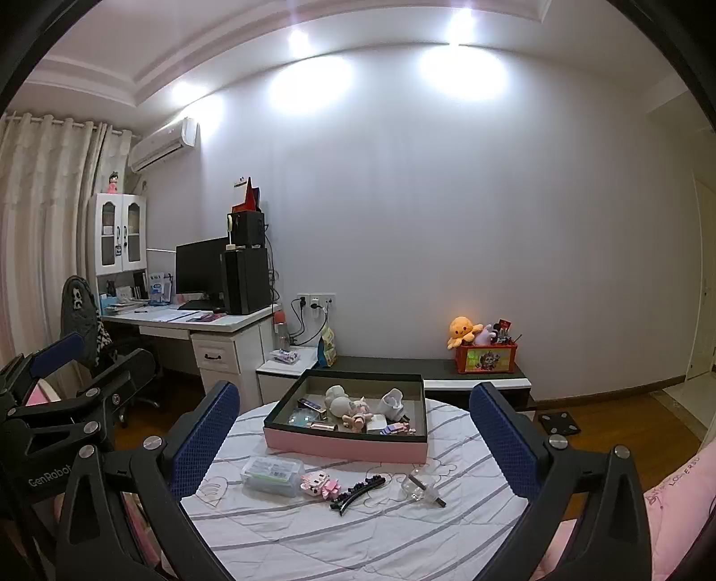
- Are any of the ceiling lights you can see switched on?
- Yes, the ceiling lights are on.
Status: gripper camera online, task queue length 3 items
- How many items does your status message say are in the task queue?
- There are 3 items in the task queue.
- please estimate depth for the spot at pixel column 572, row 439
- about 1.08 meters
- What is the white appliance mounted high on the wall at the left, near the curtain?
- An air conditioner
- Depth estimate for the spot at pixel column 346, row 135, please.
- about 1.44 meters
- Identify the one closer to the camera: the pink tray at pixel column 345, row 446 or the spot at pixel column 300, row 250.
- the pink tray at pixel column 345, row 446
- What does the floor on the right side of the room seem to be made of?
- Brown wood
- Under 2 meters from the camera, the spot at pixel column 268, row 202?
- yes
